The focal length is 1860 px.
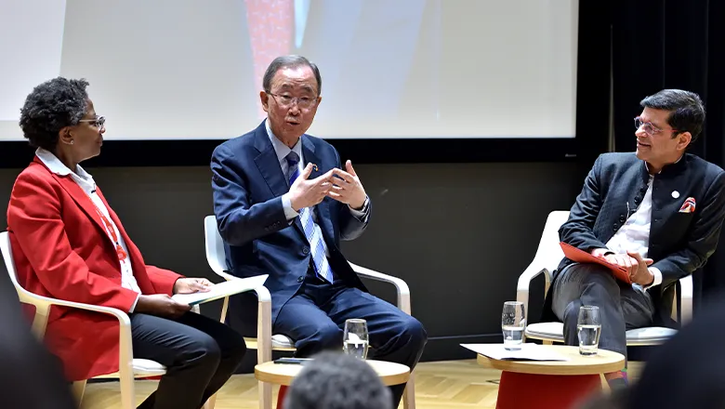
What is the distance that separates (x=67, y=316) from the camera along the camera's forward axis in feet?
17.6

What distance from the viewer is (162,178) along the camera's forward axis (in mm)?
8641

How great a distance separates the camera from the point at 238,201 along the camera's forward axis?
6.26m

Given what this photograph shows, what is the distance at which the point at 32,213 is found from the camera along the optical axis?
5.42 metres

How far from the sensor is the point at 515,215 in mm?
9937

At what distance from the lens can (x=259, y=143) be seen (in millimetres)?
6516

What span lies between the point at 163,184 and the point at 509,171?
211 centimetres

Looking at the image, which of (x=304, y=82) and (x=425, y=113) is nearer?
(x=304, y=82)

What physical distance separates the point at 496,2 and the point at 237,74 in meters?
1.60

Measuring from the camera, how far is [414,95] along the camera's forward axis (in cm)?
934

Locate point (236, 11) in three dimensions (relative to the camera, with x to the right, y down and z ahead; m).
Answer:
(-0.59, -0.90, 8.65)

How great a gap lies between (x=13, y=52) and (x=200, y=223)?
133 cm

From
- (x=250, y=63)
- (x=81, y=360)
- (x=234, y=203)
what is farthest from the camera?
(x=250, y=63)

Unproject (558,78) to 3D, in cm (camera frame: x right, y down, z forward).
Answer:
(103, -66, 980)

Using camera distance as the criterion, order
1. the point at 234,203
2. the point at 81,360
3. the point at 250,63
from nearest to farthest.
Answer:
the point at 81,360, the point at 234,203, the point at 250,63

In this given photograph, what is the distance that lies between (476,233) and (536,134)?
24.1 inches

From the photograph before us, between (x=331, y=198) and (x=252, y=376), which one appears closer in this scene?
(x=331, y=198)

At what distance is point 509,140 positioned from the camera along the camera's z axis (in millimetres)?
9617

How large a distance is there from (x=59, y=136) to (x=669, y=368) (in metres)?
4.55

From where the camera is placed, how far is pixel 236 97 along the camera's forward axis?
28.5ft

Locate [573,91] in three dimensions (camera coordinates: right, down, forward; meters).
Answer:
(1.12, -0.60, 9.85)

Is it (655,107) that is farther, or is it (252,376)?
(252,376)

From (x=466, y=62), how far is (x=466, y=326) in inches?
55.8
